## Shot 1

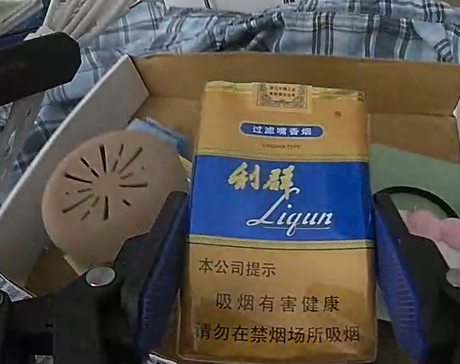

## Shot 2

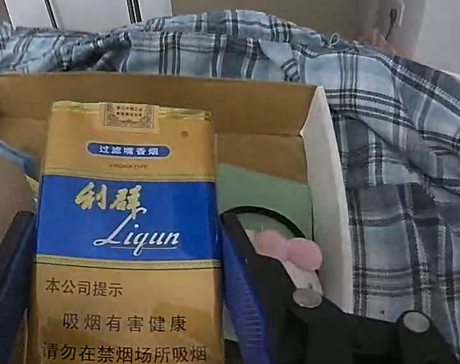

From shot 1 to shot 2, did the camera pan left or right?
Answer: Right.
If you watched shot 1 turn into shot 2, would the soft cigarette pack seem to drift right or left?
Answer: Left.
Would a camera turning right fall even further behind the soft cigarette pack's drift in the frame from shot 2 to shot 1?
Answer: No.
